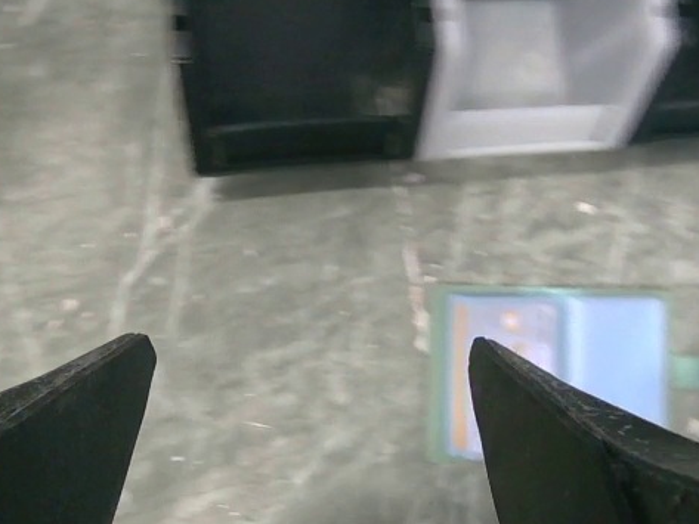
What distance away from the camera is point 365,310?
0.337 m

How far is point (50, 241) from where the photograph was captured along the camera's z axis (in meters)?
0.306

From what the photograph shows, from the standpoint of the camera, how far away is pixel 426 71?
27.8 centimetres

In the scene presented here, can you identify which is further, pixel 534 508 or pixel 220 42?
pixel 220 42

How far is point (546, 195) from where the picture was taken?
1.186ft

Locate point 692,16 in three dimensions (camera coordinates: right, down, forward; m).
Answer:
(0.223, -0.159, 0.384)

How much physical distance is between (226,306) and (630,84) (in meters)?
0.248

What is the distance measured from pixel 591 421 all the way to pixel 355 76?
28.1 centimetres

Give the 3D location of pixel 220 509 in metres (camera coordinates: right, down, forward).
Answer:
(-0.072, 0.139, 0.317)

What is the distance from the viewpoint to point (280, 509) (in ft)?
1.059

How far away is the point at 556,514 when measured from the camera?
3.83 inches

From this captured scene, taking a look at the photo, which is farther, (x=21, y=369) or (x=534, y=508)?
(x=21, y=369)

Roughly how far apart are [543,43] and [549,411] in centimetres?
31.9

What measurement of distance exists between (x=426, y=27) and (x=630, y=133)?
0.143 m

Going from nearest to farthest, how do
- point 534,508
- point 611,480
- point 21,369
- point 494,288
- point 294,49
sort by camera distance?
point 611,480 < point 534,508 < point 21,369 < point 294,49 < point 494,288

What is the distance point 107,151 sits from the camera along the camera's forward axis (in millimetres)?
314

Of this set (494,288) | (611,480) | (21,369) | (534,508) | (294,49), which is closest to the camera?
(611,480)

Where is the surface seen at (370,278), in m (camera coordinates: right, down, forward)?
(0.012, 0.010, 0.338)

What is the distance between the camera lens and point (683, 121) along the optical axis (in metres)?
0.339

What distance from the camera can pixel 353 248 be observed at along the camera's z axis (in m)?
0.338

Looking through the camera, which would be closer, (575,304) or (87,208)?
(87,208)

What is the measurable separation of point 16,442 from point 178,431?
0.791ft

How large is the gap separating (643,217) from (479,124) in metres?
0.143
